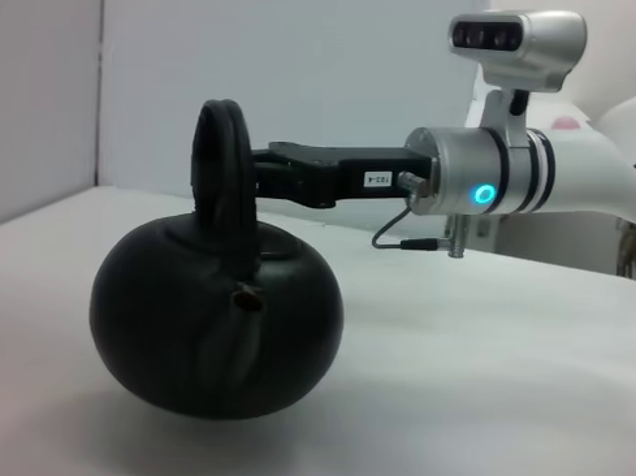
Compute the depth of the teapot at 215,316 in camera coordinates.
=> Approximately 0.351 metres.
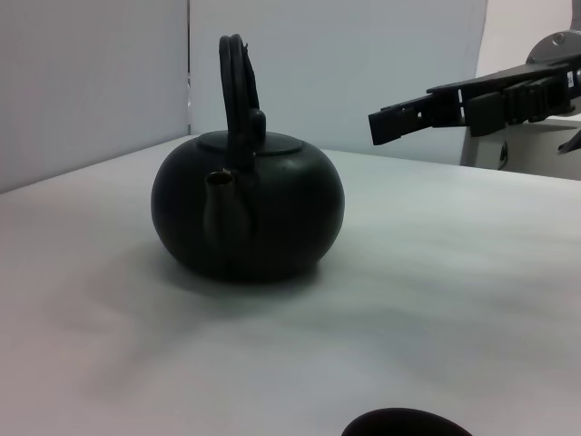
Compute the depth of pixel 476,238 in camera coordinates.
=> Approximately 0.469 metres.
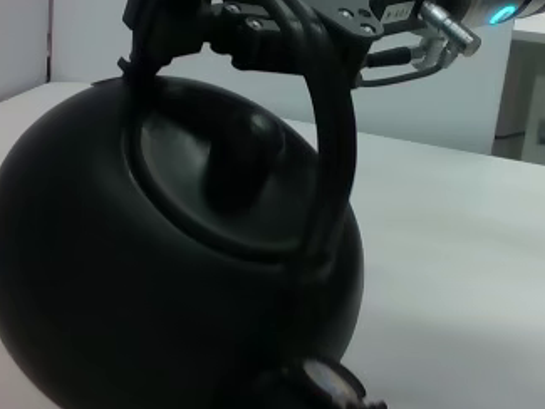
Compute the depth of pixel 222,190 in camera coordinates.
=> Approximately 0.295 metres.
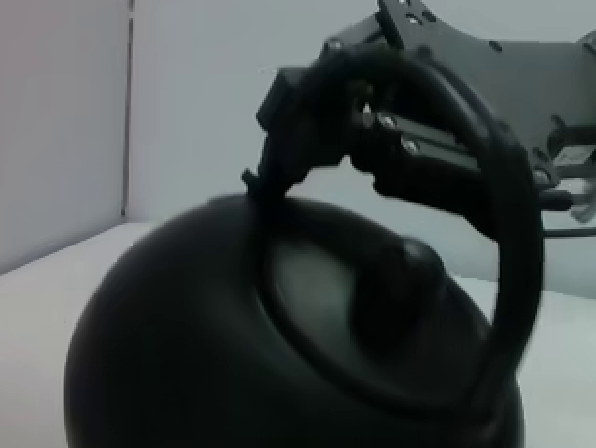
Compute the depth of pixel 528,380 in camera coordinates.
=> Approximately 0.658 metres.
